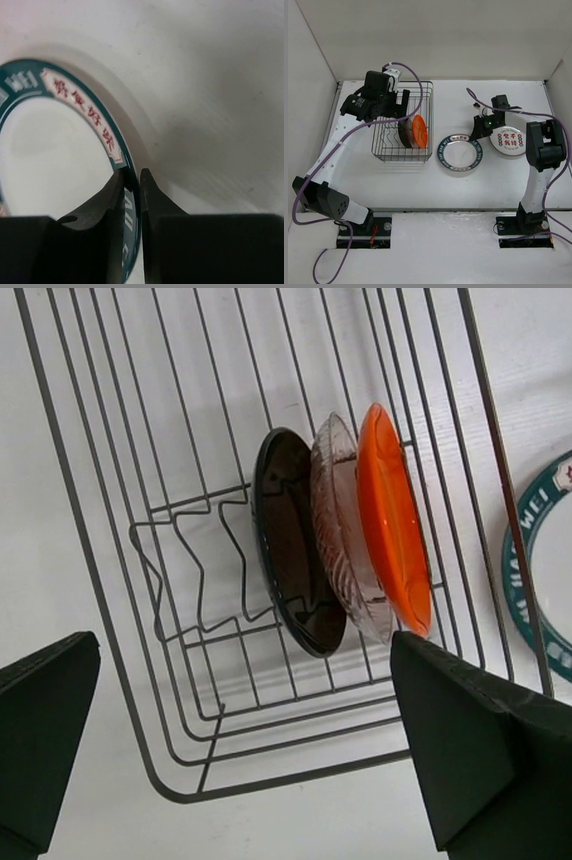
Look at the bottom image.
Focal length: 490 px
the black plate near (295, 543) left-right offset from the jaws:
right: 27 mm
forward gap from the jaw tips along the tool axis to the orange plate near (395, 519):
116 mm
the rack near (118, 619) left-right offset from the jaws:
left: 110 mm
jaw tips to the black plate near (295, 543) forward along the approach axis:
121 mm
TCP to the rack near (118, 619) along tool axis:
158 mm
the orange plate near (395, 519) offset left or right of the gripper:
right: 80 mm
